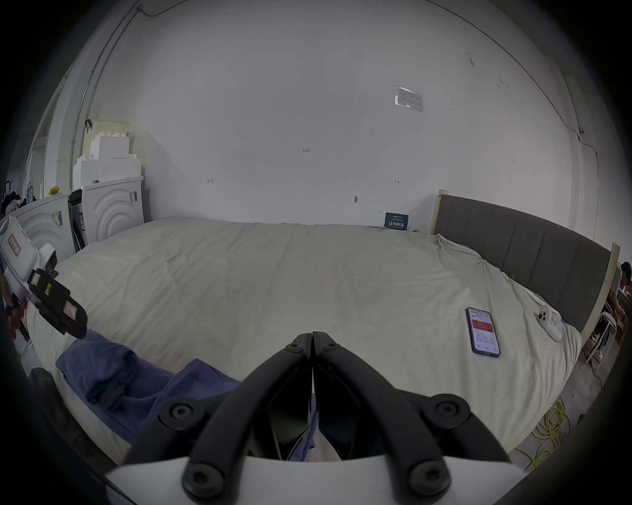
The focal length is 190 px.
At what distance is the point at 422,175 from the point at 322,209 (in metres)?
0.747

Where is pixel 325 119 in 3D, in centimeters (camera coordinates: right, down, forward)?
(5.6, -82.6, 96.9)

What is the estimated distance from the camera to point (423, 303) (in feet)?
1.342

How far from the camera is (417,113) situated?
93.5 cm

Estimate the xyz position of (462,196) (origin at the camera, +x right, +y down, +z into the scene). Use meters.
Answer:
(1.155, -0.448, 1.143)

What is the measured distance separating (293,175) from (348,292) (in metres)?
0.895

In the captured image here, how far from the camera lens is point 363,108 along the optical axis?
0.940 metres

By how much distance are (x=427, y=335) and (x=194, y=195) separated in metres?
1.454

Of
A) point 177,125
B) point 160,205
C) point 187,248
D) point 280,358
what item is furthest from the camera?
point 160,205

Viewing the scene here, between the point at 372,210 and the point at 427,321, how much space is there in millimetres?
948

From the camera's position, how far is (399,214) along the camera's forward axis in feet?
3.924

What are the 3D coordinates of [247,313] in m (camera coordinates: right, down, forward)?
(-0.137, 0.120, 0.343)

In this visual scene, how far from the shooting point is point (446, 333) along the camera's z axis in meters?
0.312

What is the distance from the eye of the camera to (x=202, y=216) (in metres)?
1.155

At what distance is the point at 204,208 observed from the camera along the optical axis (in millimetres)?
1138

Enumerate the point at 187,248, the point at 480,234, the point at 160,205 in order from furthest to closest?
the point at 160,205 → the point at 480,234 → the point at 187,248

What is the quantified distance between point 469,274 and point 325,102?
3.955 ft

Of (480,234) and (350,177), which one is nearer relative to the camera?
(480,234)

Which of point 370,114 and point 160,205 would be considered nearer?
point 370,114

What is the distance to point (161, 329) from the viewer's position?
254 mm

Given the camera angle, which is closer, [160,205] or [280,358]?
[280,358]

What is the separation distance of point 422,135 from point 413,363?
4.484 feet

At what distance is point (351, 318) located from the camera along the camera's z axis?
361mm
